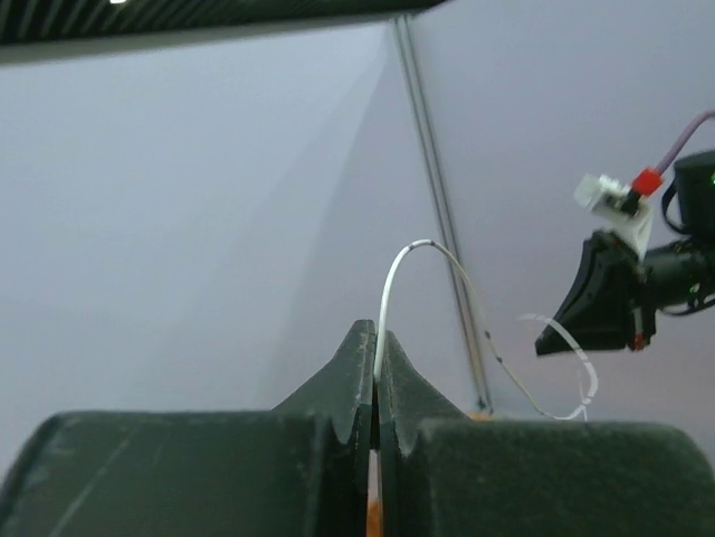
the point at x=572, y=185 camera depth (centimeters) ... 90.2
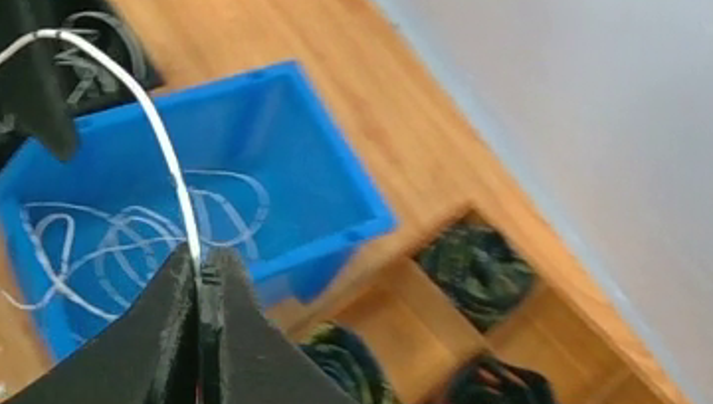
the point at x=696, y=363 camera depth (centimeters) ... 73.6
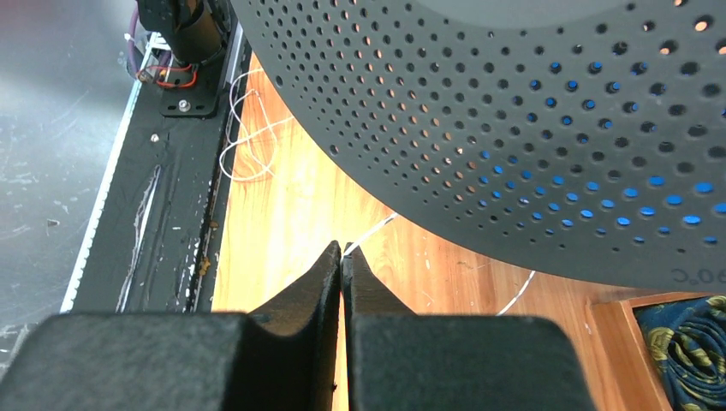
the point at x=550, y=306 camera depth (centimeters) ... 33.9
